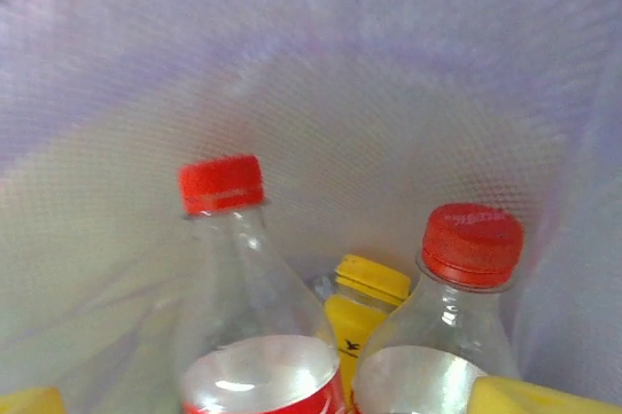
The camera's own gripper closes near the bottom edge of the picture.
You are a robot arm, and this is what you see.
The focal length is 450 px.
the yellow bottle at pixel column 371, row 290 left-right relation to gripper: Right
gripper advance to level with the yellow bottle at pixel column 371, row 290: 14 cm
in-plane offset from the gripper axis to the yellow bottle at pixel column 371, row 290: 6 cm right and 6 cm down
